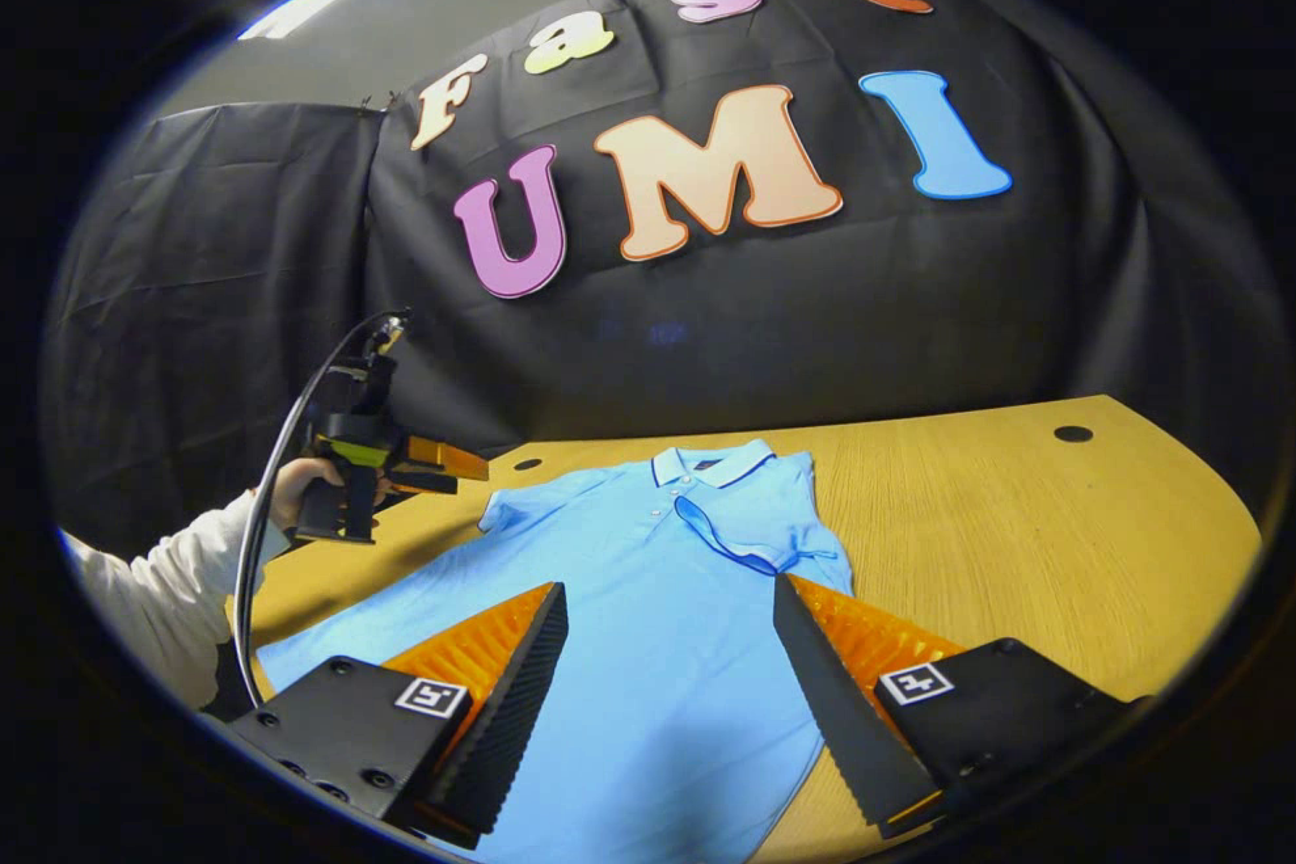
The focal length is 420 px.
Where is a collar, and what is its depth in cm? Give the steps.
Position in the image: (750, 455)
Endpoints: (653, 472), (764, 460)
Apparent span = √((764 - 653)² + (472 - 460)²) = 112 px
Actual span ≈ 14.5 cm
Depth = focal length · actual span / apparent span = 420 · 14.5 / 112 = 54.4 cm
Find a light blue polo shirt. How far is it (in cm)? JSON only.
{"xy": [680, 593], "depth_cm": 29.6}
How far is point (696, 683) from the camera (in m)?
0.20
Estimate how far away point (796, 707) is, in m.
0.16
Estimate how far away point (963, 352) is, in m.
0.50
